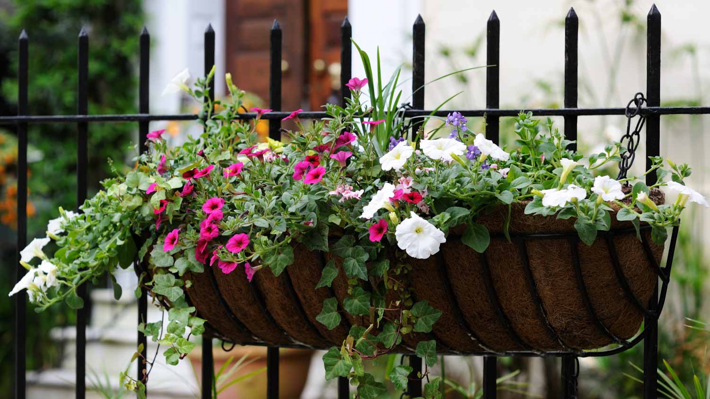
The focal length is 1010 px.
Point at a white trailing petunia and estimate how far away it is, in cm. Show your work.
Location: (419, 237)
Endpoints: (397, 227), (439, 246)
Size in the image = √((439 − 397)² + (246 − 227)²) = 46 px
Physical size ≈ 6.1 cm
Depth = focal length × physical size ÷ size in the image = 1010 × 6.1 ÷ 46 = 133.9 cm
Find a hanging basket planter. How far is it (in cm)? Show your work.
Location: (464, 290)
Endpoints: (197, 307), (666, 279)
Size in the image = √((666 − 197)² + (307 − 279)²) = 470 px
Physical size ≈ 67.0 cm
Depth = focal length × physical size ÷ size in the image = 1010 × 67.0 ÷ 470 = 144.0 cm
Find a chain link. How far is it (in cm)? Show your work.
Location: (631, 134)
Endpoints: (623, 178), (640, 92)
Size in the image = √((640 − 623)² + (178 − 92)²) = 88 px
Physical size ≈ 13.4 cm
Depth = focal length × physical size ÷ size in the image = 1010 × 13.4 ÷ 88 = 153.8 cm
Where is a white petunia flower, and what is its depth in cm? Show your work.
Location: (442, 148)
Endpoints: (421, 147), (465, 149)
Size in the image = √((465 − 421)² + (149 − 147)²) = 44 px
Physical size ≈ 6.1 cm
Depth = focal length × physical size ÷ size in the image = 1010 × 6.1 ÷ 44 = 140.0 cm
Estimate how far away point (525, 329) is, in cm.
145.6
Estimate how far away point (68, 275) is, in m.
1.625
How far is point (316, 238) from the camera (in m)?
1.442
